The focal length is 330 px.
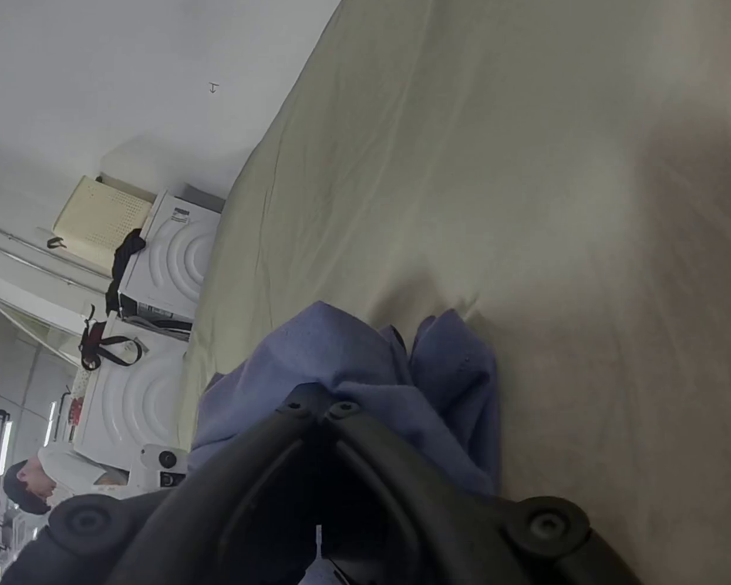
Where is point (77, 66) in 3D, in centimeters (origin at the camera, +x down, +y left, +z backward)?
(-87.9, 115.5, -77.3)

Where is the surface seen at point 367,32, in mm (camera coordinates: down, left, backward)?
(-314, -12, -323)

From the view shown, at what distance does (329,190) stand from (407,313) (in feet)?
0.547

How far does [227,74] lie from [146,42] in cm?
34.5

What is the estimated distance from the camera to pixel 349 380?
10.2 cm

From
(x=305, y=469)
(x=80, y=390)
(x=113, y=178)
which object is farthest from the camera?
(x=113, y=178)

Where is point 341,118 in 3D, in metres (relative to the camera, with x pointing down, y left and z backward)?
(-0.178, 0.022, -0.310)

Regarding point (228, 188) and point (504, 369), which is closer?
point (504, 369)

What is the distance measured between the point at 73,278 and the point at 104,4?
171.0 cm

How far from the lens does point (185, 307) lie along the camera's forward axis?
1235 millimetres

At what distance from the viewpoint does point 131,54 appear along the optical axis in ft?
2.603

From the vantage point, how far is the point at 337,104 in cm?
33.4

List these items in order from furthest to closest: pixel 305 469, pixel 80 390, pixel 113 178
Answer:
pixel 113 178, pixel 80 390, pixel 305 469

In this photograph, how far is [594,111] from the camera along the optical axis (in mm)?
85

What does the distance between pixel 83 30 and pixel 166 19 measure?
1.280 ft

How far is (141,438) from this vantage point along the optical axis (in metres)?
0.967

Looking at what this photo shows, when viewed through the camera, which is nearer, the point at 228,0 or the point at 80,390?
the point at 228,0

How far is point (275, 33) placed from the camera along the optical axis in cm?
80.8

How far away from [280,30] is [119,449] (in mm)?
1541

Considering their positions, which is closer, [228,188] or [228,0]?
[228,0]

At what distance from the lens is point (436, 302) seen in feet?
0.450

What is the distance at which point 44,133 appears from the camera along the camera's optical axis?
3.375 ft

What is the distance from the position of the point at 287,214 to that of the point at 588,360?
34.9 centimetres
